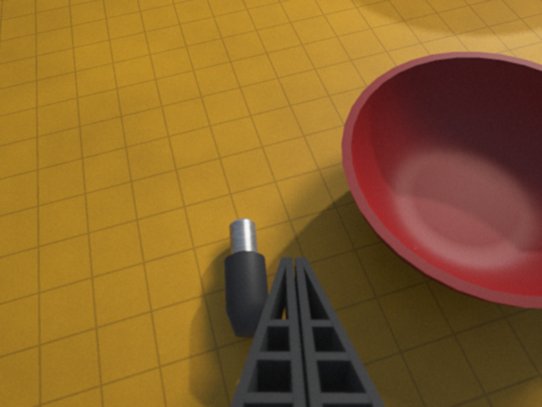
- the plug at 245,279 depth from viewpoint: 12.4 cm
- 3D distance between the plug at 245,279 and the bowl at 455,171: 8.8 cm
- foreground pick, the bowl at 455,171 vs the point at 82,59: the bowl at 455,171
